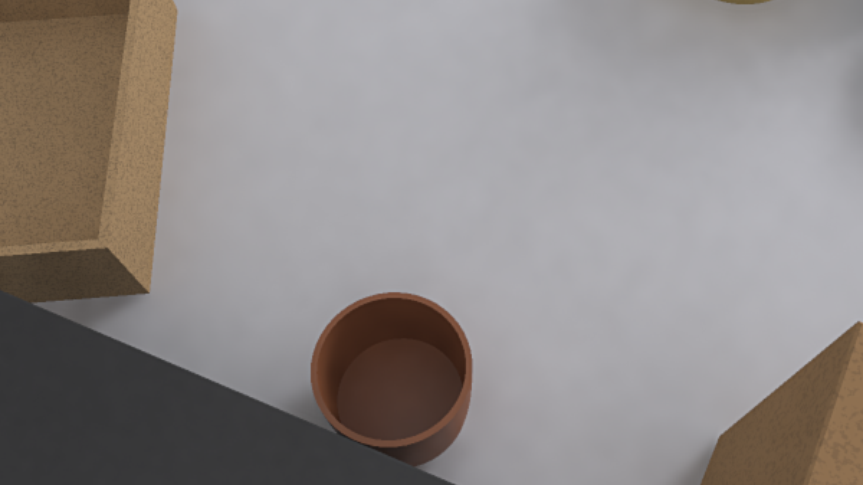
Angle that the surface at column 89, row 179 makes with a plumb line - 90°
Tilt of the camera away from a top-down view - 28°
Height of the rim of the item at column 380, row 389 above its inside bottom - 1.5 in
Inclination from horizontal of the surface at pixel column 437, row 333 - 88°
